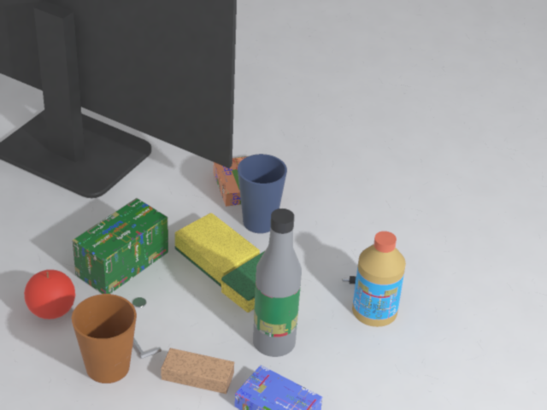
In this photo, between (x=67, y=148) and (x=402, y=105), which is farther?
(x=402, y=105)

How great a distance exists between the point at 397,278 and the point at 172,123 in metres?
0.423

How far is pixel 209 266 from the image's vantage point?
1647 mm

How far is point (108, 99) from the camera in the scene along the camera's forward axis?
1.753 meters

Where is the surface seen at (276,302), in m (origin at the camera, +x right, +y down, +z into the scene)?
(0.004, 0.129, 1.483)

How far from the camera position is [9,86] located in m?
2.011

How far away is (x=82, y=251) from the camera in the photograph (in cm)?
160.4

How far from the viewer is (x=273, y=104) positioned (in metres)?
2.007

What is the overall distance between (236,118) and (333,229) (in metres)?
0.325

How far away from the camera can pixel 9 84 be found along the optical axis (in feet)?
6.612

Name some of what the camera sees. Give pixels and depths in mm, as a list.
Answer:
- monitor [120,79]: 1713 mm
- bottle [379,282]: 1547 mm

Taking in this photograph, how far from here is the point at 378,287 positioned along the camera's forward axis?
155.3 centimetres

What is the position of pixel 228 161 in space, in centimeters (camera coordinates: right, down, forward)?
(-6.7, -6.5, 168.7)

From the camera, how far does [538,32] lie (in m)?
2.238

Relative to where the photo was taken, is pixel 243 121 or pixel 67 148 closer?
pixel 67 148

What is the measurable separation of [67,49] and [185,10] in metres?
0.238

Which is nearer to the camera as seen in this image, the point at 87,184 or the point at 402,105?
the point at 87,184

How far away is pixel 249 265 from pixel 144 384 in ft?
0.813
